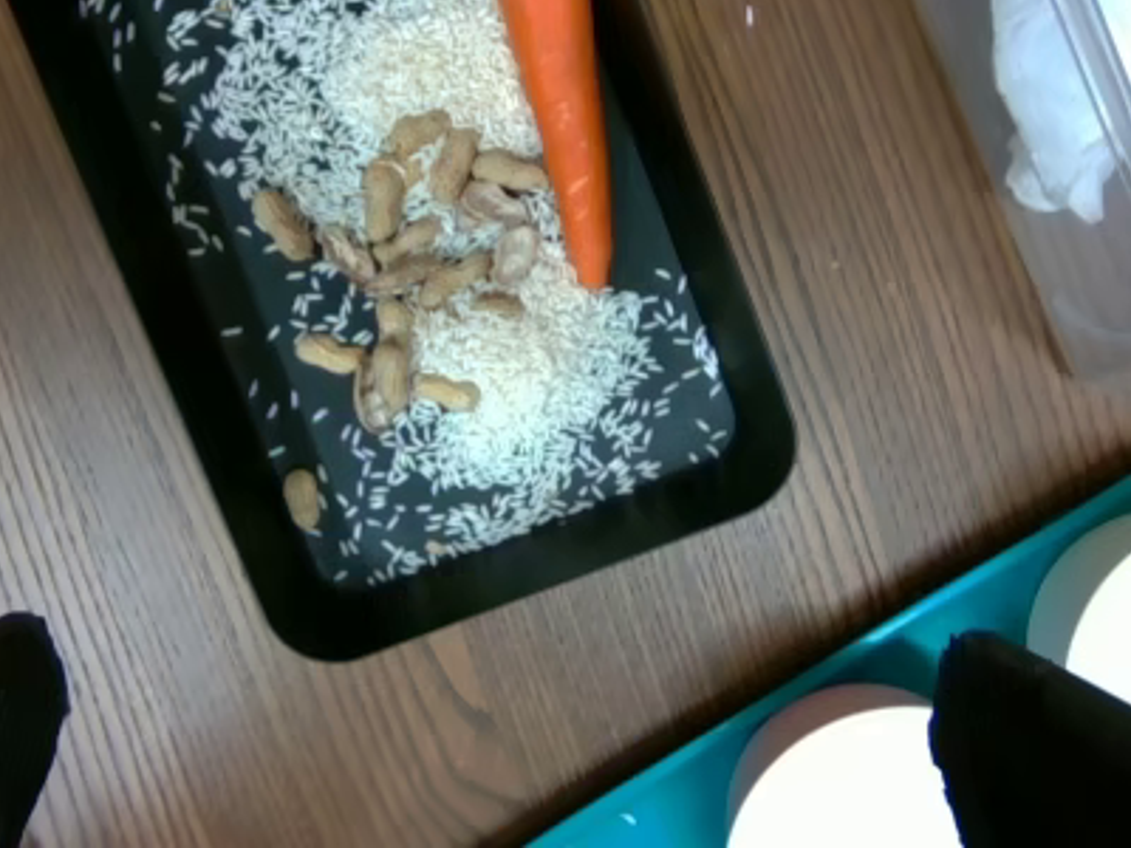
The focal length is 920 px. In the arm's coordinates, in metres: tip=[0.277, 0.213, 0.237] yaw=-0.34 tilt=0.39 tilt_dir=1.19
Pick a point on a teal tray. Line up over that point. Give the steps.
Teal tray: pixel (657, 792)
Where the gripper would land: (484, 391)
Offset right in the image ≈ 0.068 m
Offset up in the image ≈ -0.153 m
Image right, in the arm's axes = (cos(yaw), sin(yaw)) = (cos(-0.34), sin(-0.34)) = (0.943, -0.333)
Image up, in the arm's axes = (-sin(yaw), cos(yaw)) = (0.333, 0.943)
Move = offset right × image right + offset up × image up = 0.068 × (0.943, -0.333) + (-0.153) × (0.333, 0.943) = (0.013, -0.167) m
Goal = tip + move = (0.277, 0.213) + (0.013, -0.167) = (0.290, 0.046) m
Length of the move = √(0.013² + (-0.167)²) = 0.168 m
Lined up before the move (within 0.02 m)? 0.168 ≥ 0.02, so no
